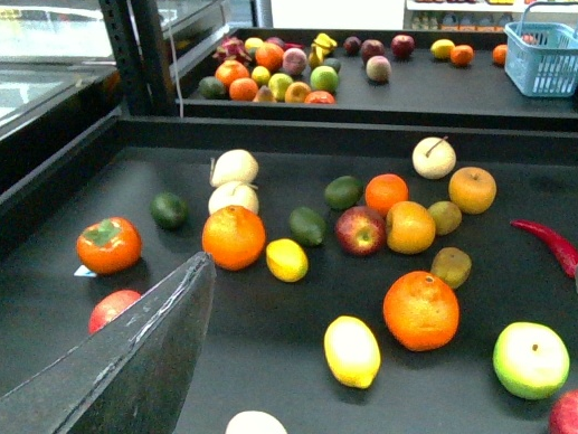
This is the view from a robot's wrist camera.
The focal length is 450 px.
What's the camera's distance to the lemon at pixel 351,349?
52.6 centimeters.
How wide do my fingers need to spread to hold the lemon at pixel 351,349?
6.7 centimeters.
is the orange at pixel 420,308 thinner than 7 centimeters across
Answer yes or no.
No.
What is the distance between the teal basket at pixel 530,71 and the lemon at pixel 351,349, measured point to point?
116.4 centimeters.
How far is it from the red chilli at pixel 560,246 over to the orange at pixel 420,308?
30.7 centimeters.
